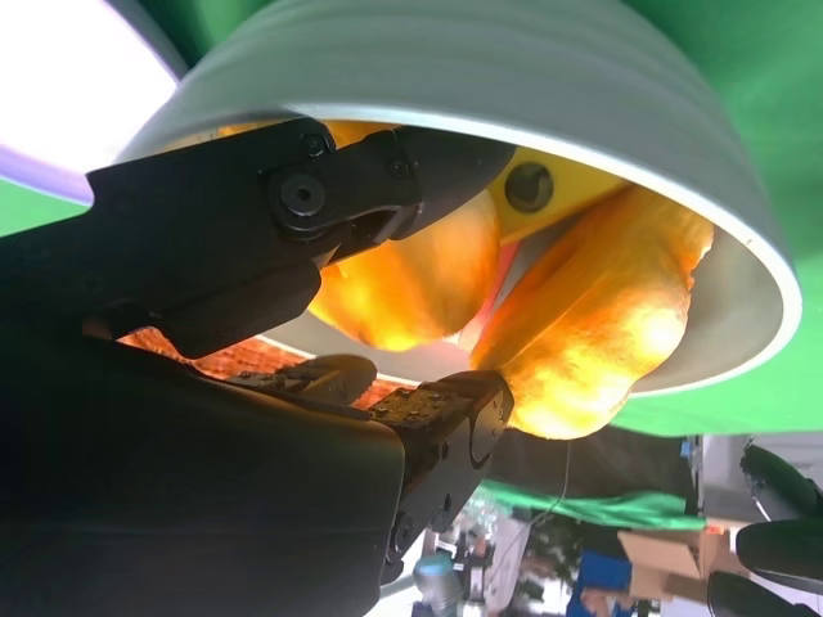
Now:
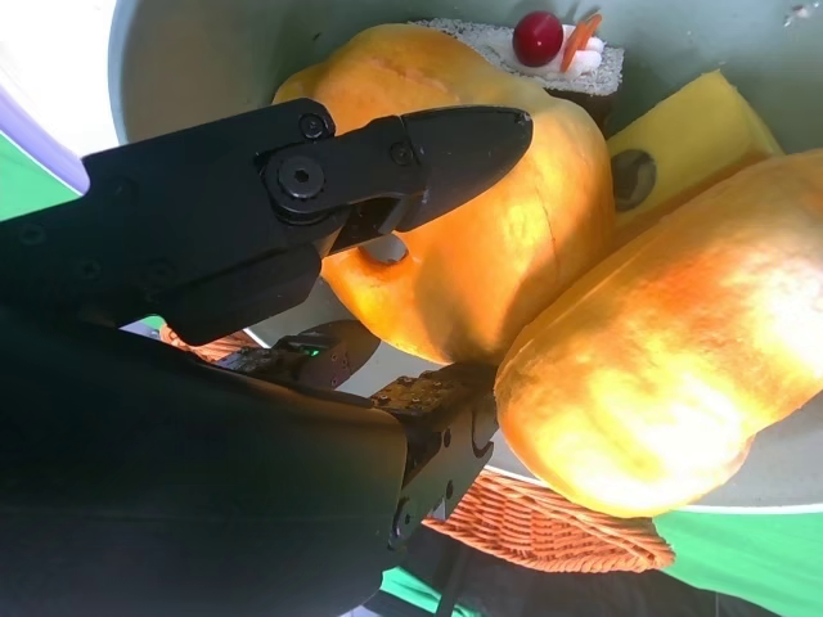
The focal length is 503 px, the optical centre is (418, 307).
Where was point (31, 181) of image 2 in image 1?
out of view
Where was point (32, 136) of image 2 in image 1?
out of view
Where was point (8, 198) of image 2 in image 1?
out of view
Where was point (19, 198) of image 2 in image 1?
out of view
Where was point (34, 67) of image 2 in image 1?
out of view
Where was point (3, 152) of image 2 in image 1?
out of view
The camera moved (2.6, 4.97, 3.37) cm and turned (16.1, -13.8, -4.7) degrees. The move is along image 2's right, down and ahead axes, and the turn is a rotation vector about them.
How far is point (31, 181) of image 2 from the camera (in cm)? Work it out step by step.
In image 1: out of view, so can't triangulate
Estimated depth: about 32.7 cm
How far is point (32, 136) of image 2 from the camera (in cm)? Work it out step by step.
In image 1: out of view, so can't triangulate
Estimated depth: about 25.4 cm
